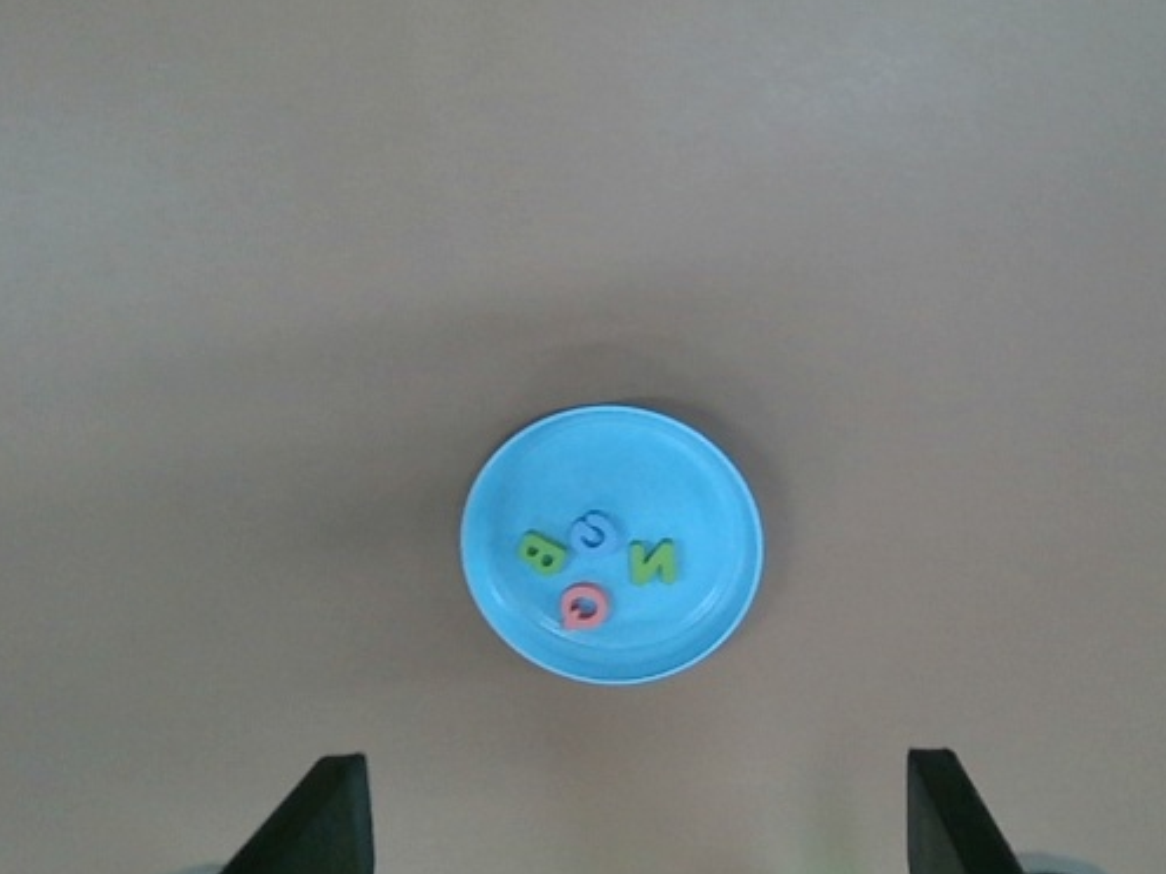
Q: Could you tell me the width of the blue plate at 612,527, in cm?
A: About 19.8 cm.
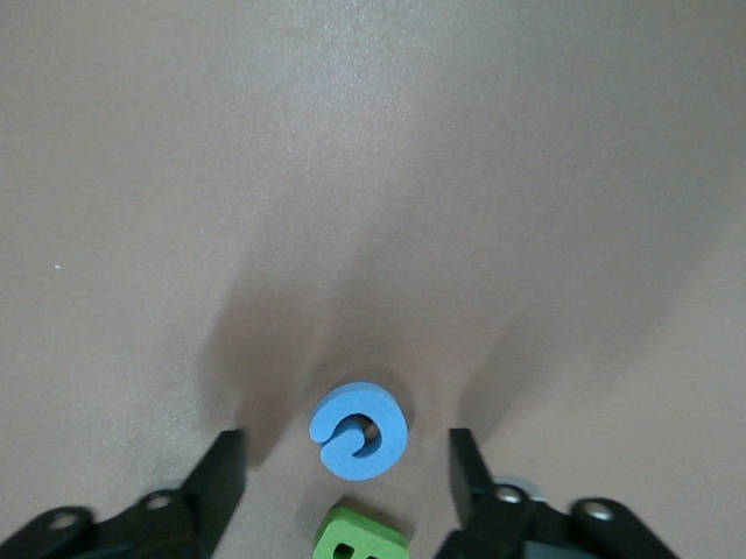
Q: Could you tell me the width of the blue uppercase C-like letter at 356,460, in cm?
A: About 3.0 cm.
